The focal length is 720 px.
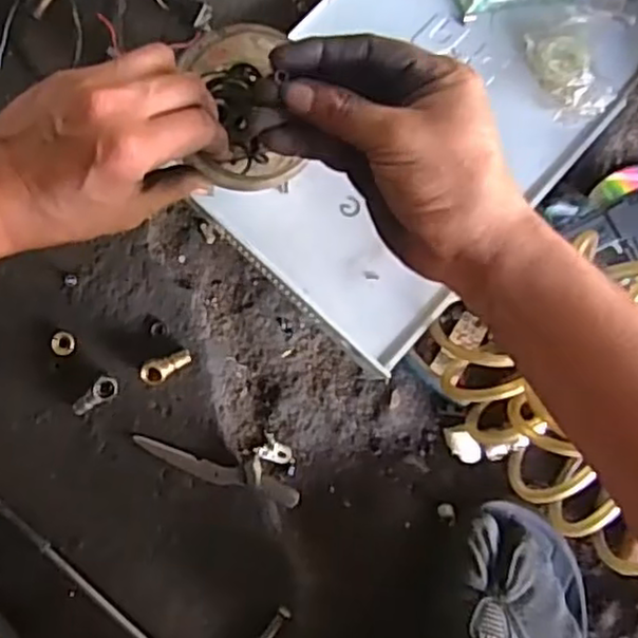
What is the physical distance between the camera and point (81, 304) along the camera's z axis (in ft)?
1.914

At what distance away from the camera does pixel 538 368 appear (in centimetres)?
36.4

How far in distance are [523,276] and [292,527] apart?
33.5 cm

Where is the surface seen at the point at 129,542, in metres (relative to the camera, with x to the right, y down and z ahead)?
(-0.154, 0.176, 0.597)

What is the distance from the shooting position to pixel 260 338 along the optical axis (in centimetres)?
59.8

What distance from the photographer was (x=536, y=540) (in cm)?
59.6

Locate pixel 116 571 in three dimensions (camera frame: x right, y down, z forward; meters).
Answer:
(-0.164, 0.199, 0.598)

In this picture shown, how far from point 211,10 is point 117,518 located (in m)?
0.421

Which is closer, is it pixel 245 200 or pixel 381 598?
pixel 245 200

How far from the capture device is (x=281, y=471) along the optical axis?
0.602 m

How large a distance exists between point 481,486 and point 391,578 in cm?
10.1

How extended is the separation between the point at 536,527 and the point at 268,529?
0.677 ft

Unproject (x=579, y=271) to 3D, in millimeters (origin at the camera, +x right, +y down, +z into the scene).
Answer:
(118, -23, 341)

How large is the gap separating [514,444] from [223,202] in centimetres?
29.8

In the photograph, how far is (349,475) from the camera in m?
0.608

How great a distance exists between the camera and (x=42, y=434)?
1.951 feet

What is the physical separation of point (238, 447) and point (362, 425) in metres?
0.103

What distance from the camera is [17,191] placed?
338 mm

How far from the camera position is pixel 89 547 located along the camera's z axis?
598 mm
